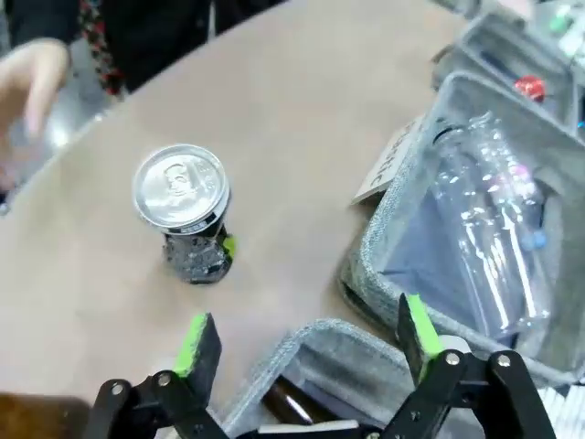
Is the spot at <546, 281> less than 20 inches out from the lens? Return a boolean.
True

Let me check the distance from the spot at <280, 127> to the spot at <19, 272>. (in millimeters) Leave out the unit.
332

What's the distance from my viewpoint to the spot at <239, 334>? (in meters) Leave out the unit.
0.266

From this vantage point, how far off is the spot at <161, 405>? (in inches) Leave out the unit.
3.4

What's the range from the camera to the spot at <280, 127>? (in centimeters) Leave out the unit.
37.1

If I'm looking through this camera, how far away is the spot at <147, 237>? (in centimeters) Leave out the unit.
29.4

